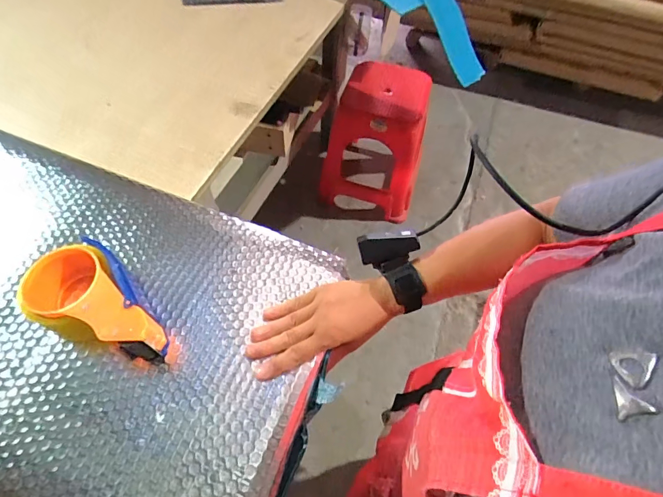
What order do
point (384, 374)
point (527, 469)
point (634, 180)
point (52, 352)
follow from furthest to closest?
point (384, 374) → point (52, 352) → point (634, 180) → point (527, 469)

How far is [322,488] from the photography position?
1.128 m

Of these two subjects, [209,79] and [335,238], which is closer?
[209,79]

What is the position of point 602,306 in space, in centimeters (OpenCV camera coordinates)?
(16.2, 3.5, 23.2)

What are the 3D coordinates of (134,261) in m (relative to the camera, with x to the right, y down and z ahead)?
(-0.243, 0.016, 0.478)

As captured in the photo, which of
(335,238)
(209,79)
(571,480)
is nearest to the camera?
(571,480)

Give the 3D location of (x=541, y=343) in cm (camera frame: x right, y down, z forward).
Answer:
(14.0, 6.3, 25.8)

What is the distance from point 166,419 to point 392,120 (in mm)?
1150

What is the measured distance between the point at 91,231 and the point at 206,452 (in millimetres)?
311

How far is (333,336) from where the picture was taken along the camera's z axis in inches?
16.64

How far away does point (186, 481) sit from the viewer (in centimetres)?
36.7

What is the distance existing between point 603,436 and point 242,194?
50.56 inches

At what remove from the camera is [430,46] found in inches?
87.88

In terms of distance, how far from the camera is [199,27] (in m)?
0.854

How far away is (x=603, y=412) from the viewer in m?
0.208

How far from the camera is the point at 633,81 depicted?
1873 mm

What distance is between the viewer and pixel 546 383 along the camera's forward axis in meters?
0.242

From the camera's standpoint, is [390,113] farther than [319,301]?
Yes

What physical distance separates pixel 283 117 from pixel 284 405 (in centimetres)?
97.2

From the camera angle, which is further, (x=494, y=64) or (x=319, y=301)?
(x=494, y=64)

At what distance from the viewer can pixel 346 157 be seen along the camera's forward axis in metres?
1.811

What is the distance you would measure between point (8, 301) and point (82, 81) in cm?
52.1

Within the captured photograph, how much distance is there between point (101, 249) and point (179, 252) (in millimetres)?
90
